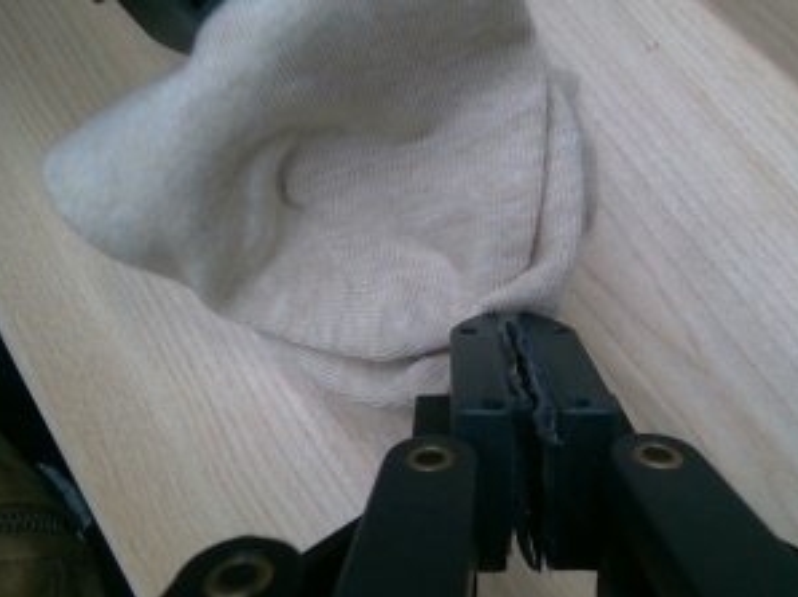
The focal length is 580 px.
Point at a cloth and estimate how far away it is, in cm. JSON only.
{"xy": [333, 178], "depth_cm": 9.6}
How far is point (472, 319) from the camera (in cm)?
8.9
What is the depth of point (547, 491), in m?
0.068
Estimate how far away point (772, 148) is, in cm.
12.1
